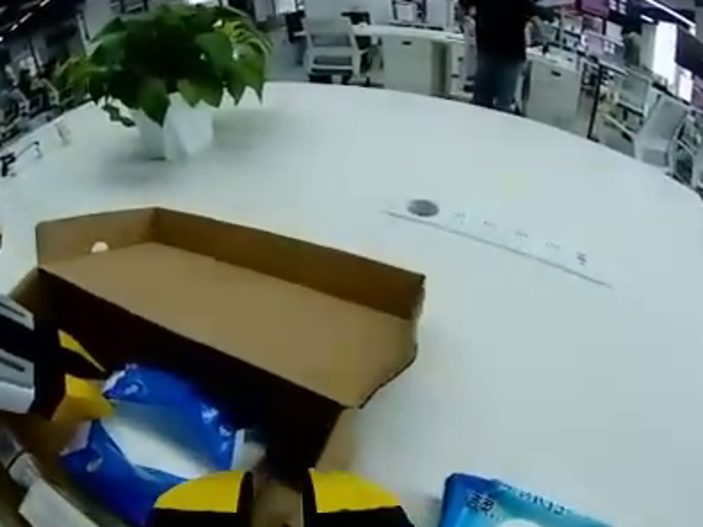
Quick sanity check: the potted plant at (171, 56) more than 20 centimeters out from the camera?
Yes.
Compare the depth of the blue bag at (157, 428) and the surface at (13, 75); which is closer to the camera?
Closer: the blue bag at (157, 428)
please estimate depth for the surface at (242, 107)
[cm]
That's 85.8 centimeters.
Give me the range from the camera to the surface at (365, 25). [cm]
Depth: 288.7 centimeters.
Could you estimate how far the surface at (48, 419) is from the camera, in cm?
Somewhere near 15.4 centimeters.
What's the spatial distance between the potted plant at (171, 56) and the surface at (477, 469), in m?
Roughly 0.646 meters in a straight line.
